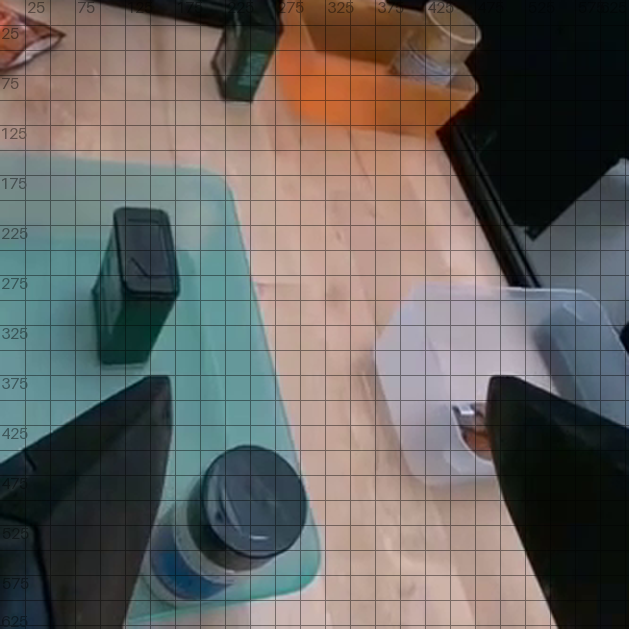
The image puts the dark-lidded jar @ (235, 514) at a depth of 231 millimeters.
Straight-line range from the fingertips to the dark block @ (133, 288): 214 millimeters.
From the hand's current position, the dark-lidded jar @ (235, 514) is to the left.
